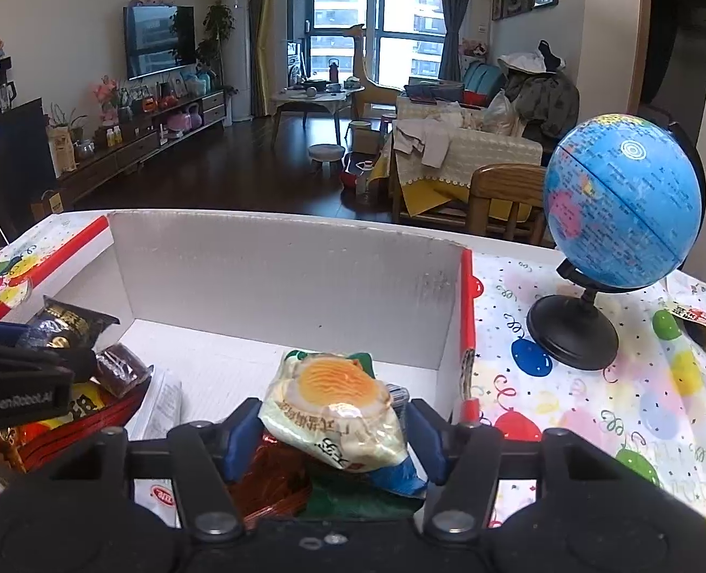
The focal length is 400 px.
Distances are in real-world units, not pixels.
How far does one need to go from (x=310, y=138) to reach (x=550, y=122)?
2318 millimetres

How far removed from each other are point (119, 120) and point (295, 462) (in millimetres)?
3312

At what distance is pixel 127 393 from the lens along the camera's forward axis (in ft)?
0.657

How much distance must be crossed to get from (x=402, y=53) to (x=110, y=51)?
3112 millimetres

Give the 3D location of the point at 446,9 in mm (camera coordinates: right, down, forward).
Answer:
(1042, -3040, 3560)

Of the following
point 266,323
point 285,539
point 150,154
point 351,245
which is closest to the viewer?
point 285,539

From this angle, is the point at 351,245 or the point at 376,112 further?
the point at 376,112

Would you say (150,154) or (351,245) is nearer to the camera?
(351,245)

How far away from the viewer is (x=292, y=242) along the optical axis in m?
0.264

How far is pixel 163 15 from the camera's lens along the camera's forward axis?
9.302 feet

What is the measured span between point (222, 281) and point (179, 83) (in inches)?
156.89

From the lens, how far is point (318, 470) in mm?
163

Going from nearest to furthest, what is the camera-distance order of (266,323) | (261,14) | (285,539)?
(285,539)
(266,323)
(261,14)

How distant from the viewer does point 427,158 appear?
5.662 ft

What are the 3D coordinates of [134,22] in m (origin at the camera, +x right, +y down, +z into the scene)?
(-1.817, -2.301, 2.518)

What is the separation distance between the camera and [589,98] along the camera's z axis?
151.5 centimetres

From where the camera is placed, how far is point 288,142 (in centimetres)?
340.2

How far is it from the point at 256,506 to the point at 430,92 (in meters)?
2.813

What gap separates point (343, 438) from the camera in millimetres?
121

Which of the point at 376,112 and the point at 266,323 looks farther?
the point at 376,112

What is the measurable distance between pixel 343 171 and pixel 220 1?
3016 millimetres

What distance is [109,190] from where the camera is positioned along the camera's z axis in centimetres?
250.6

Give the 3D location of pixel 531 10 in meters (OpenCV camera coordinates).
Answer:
(1.209, -1.872, 2.042)
